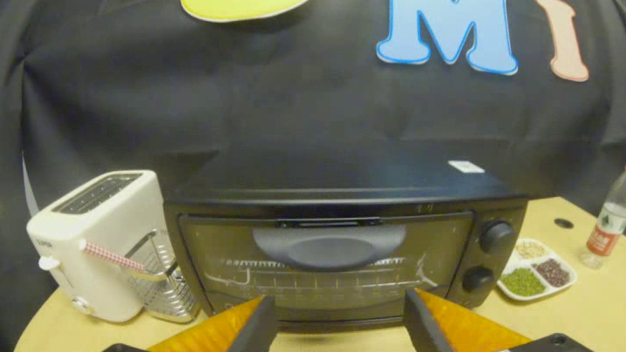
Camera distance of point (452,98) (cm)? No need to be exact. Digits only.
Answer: 55
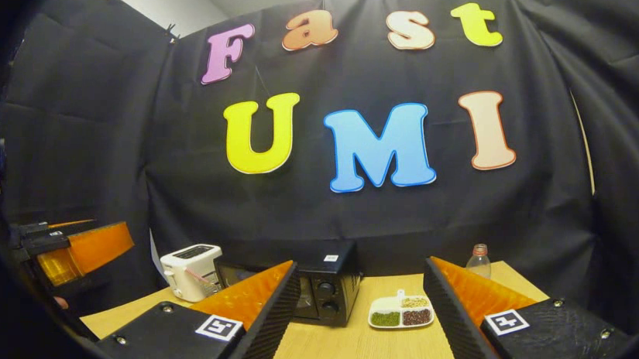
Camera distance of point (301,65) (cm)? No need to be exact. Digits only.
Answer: 76
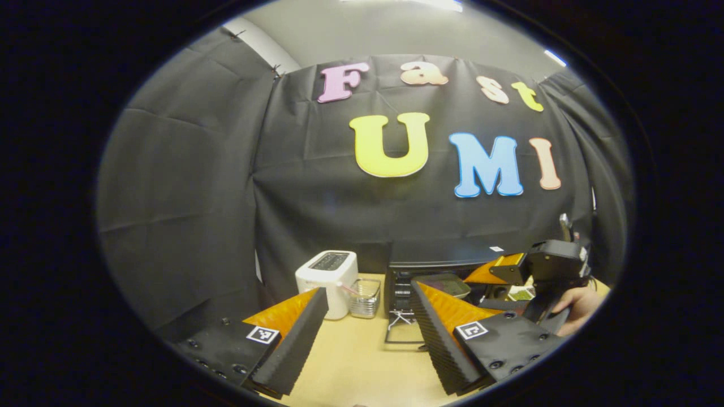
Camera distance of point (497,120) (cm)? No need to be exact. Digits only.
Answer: 63
